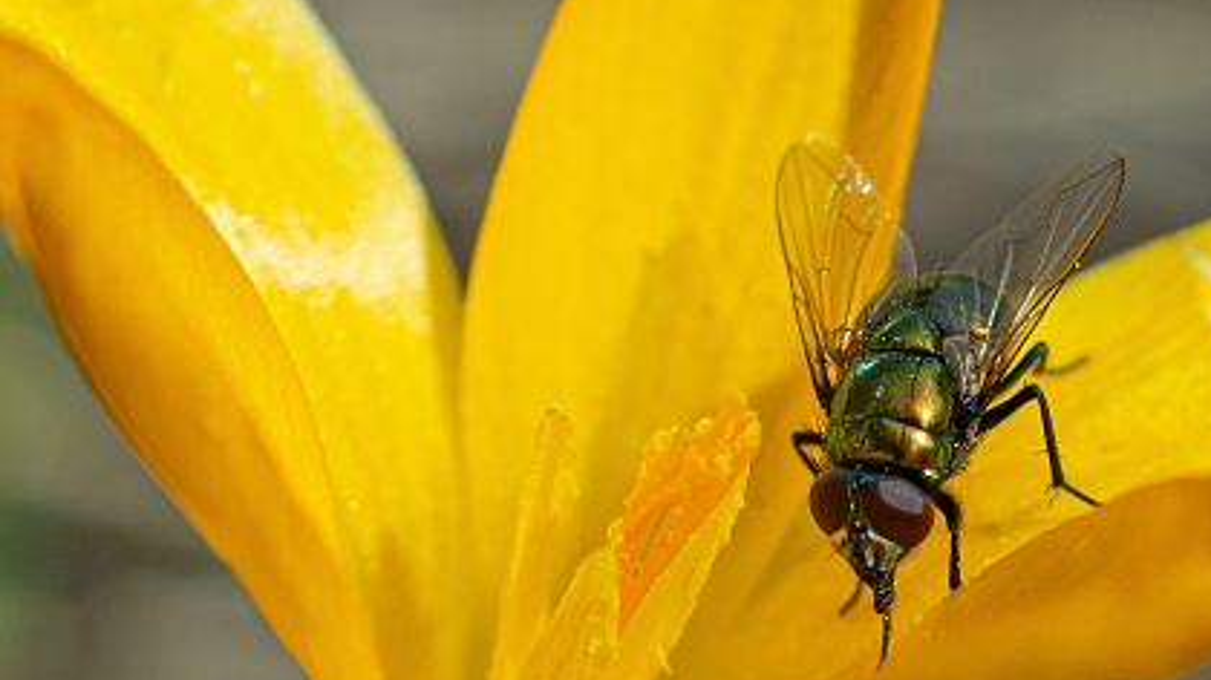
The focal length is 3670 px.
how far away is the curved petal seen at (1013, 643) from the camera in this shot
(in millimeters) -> about 56 mm
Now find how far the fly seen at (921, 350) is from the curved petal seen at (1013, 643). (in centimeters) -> about 1.3 cm
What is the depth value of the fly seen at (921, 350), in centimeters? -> about 6.8 cm
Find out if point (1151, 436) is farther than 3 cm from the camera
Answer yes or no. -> yes
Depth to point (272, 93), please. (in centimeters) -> about 7.0 cm
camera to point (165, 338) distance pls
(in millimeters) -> about 59 mm
